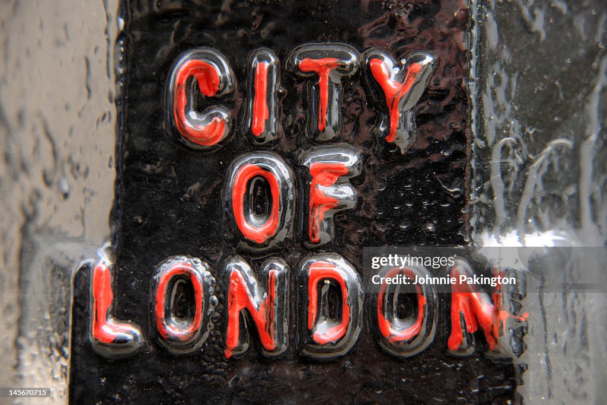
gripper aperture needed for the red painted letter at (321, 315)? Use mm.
Approximately 21 millimeters.
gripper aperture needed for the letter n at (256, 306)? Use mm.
Approximately 23 millimeters.
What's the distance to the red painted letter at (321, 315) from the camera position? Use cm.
Approximately 19.7 centimeters.
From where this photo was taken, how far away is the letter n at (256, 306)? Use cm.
Approximately 19.4 centimeters.
